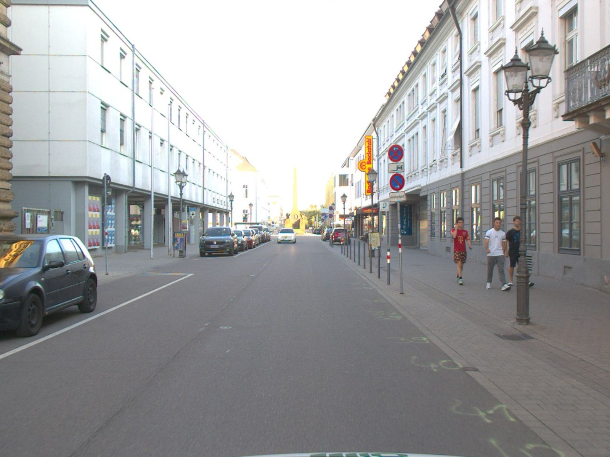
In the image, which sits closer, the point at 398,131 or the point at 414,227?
the point at 398,131

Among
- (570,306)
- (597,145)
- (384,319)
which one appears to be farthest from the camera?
(597,145)

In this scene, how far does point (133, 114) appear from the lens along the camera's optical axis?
36.4 m

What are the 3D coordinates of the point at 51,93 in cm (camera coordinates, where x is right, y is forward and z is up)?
(-1175, 2894, 598)

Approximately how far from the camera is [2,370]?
6.93m

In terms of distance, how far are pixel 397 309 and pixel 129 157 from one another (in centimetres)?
2702

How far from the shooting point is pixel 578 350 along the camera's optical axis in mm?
7947

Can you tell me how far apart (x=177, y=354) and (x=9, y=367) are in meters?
1.84

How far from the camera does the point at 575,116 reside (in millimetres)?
14174

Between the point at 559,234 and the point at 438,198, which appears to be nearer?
the point at 559,234

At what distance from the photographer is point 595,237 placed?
1502 cm

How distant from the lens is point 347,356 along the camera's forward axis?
748 cm

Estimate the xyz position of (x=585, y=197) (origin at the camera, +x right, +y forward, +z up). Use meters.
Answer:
(7.20, 15.57, 0.77)

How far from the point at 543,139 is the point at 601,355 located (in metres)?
11.9

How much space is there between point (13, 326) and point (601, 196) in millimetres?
12877

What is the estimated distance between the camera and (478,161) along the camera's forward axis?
2510 centimetres

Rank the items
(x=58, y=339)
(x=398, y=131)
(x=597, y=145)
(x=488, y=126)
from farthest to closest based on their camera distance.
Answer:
1. (x=398, y=131)
2. (x=488, y=126)
3. (x=597, y=145)
4. (x=58, y=339)

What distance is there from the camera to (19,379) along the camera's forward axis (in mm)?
6468

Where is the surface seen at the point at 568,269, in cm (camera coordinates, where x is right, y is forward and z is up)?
(724, 1666, -108)

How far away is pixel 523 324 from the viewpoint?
10.1 meters

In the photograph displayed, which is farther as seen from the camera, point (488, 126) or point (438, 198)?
point (438, 198)

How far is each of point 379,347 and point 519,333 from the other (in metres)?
2.72

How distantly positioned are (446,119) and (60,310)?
2411 centimetres
